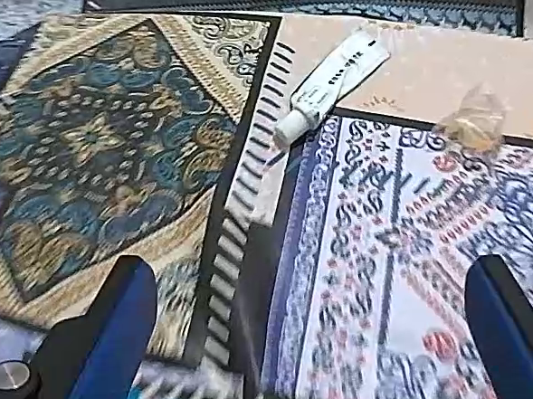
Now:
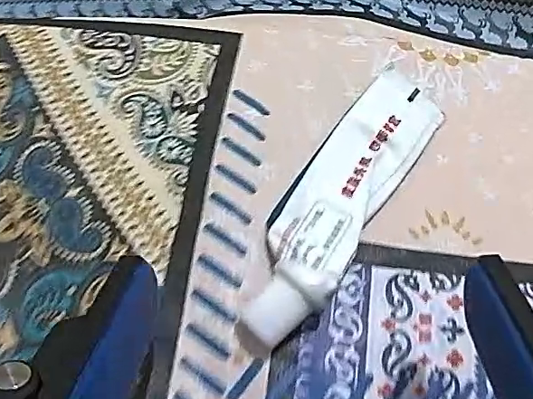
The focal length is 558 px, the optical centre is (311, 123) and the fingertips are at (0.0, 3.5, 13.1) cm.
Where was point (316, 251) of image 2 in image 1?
[313, 104]
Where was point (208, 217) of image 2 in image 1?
[262, 94]
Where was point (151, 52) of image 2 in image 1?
[233, 26]
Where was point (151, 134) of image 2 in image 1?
[233, 63]
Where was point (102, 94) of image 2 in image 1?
[207, 45]
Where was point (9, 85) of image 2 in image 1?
[155, 42]
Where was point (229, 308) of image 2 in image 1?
[271, 128]
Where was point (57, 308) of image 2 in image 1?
[185, 134]
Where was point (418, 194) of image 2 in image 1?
[370, 88]
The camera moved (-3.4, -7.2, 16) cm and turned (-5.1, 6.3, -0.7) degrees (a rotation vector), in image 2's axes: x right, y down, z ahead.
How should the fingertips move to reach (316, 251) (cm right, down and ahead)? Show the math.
In image 1: (313, 104)
Lens distortion: small
With the camera's turn undone = (313, 104) rotated by (5.1, -6.3, 0.7) degrees = (252, 53)
Shift in y = 53 − 251 = -198 px
Pixels from centre = 53 − 123 = -70 px
Depth = (focal length × move down − pixels from centre × move ahead) ÷ shift = (558 × (-7.2) − (-70) × 16) ÷ (-198) = (-4017.6 − (-1120)) ÷ (-198) = -2897.6 ÷ (-198) = 14.6 cm
Right of the camera = (x − centre x) × depth ÷ focal length = (316 − 311) × 14.6 ÷ 558 = 0.1 cm
Down from the camera = (y − centre y) × depth ÷ focal length = (251 − 123) × 14.6 ÷ 558 = 3.3 cm
Offset = (right, down, depth) − fingertips = (0.1, 3.3, 14.6) − (0.0, 3.5, 13.1) = (0.1, -0.2, 1.5) cm
Between the fingers? no
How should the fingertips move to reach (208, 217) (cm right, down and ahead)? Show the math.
In image 1: (262, 94)
Lens distortion: small
With the camera's turn undone = (262, 94) rotated by (5.1, -6.3, 0.7) degrees = (199, 42)
Shift in y = 42 − 217 = -175 px
Pixels from centre = 42 − 123 = -81 px
Depth = (focal length × move down − pixels from centre × move ahead) ÷ shift = (558 × (-7.2) − (-81) × 16) ÷ (-175) = (-4017.6 − (-1296)) ÷ (-175) = -2721.6 ÷ (-175) = 15.6 cm
Right of the camera = (x − centre x) × depth ÷ focal length = (208 − 311) × 15.6 ÷ 558 = -2.9 cm
Down from the camera = (y − centre y) × depth ÷ focal length = (217 − 123) × 15.6 ÷ 558 = 2.6 cm
Offset = (right, down, depth) − fingertips = (-2.9, 2.6, 15.6) − (0.0, 3.5, 13.1) = (-2.9, -0.9, 2.5) cm
Between the fingers? no
